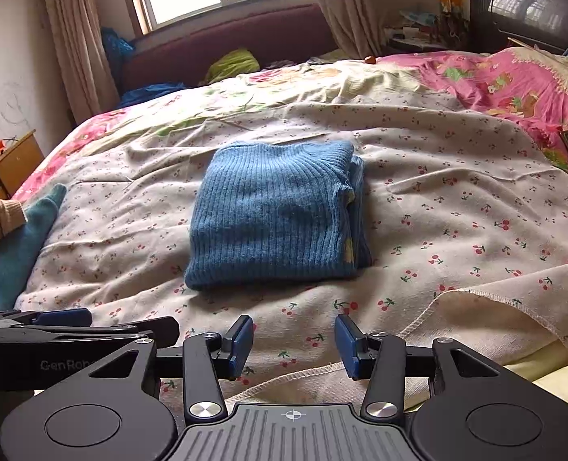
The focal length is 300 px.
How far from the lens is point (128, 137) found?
2.418 feet

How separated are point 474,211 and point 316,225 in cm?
18.2

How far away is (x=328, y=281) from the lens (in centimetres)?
24.8

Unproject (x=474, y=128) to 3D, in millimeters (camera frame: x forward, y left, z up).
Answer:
(402, -309, 173)

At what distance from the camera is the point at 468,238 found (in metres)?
0.25

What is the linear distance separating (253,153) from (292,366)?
29.1 centimetres

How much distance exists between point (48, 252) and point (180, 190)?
10.15 inches

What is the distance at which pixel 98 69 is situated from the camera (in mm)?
1804

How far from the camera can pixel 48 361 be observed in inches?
3.27

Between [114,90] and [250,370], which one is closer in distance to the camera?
[250,370]

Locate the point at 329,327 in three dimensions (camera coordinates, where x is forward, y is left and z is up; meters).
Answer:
(0.214, -0.034, -0.072)

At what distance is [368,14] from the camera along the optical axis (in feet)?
5.01

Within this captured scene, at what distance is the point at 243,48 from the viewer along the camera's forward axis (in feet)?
6.13

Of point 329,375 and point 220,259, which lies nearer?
point 329,375

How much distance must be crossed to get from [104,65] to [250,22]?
119.2 centimetres

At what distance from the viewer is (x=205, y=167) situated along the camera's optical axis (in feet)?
1.61

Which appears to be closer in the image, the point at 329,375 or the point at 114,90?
the point at 329,375

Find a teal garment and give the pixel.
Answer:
(19, 245)
